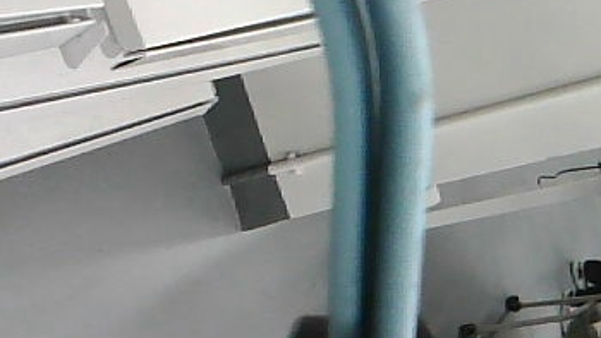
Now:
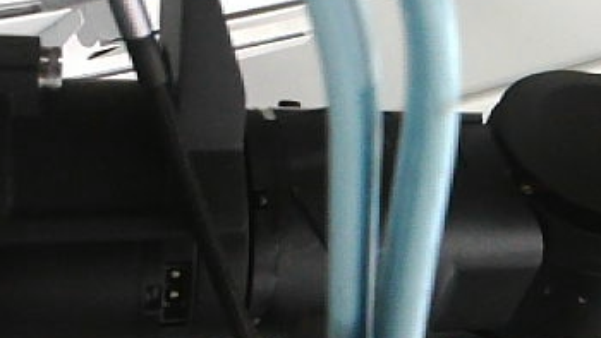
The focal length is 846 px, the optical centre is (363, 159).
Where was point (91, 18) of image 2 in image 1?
[115, 29]
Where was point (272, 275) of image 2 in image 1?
moved
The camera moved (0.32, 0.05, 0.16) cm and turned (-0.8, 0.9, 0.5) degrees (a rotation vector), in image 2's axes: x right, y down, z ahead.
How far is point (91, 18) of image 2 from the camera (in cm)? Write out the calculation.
Match in image 1: (115, 29)
Lens distortion: small
With the camera's turn undone = (115, 29) rotated by (0.8, -0.9, -0.5) degrees = (99, 18)
Shift in x = 99 - 91 = 8 px, too small to triangulate
Estimated depth ≈ 47.1 cm
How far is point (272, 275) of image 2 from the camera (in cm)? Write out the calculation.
Match in image 1: it moved, so can't triangulate
Estimated depth ≈ 18.4 cm
